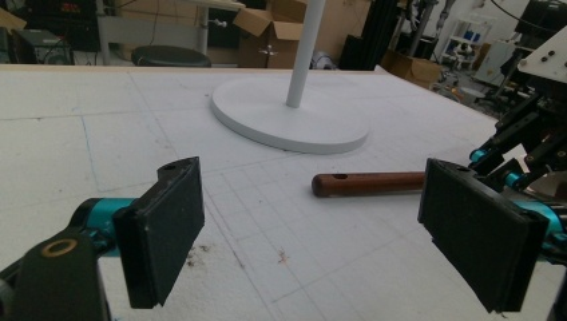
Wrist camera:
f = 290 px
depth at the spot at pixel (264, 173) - 10.3 inches.
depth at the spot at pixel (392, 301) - 6.9 inches.
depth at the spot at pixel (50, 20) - 87.7 inches.
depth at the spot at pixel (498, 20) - 170.4 inches.
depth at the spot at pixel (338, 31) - 125.6 inches.
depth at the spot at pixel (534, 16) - 115.1 inches.
